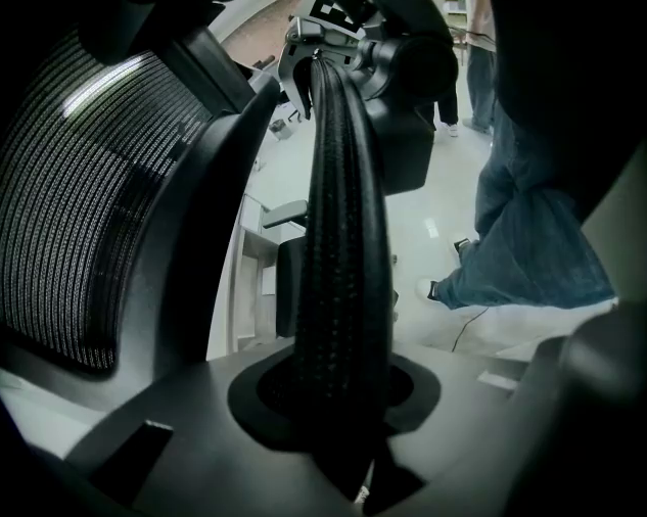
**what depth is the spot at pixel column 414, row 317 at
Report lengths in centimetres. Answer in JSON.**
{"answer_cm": 82.4}

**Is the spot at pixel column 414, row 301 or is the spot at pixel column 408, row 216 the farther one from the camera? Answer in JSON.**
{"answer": "spot at pixel column 408, row 216"}

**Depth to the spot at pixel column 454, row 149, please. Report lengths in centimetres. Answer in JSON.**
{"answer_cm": 88.6}

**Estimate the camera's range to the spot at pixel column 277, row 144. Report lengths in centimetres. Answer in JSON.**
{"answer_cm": 224.4}

